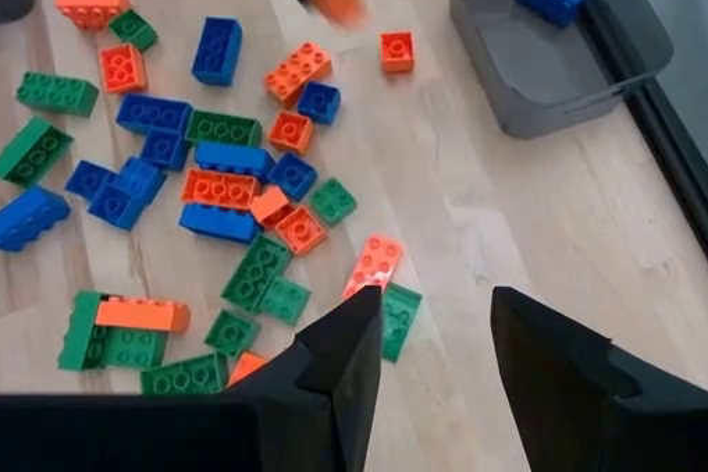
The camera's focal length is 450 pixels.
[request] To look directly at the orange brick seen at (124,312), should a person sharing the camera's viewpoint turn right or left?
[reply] left
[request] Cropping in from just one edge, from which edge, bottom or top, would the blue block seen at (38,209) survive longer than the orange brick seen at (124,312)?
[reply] bottom
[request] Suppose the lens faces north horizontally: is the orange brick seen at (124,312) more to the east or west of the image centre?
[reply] west
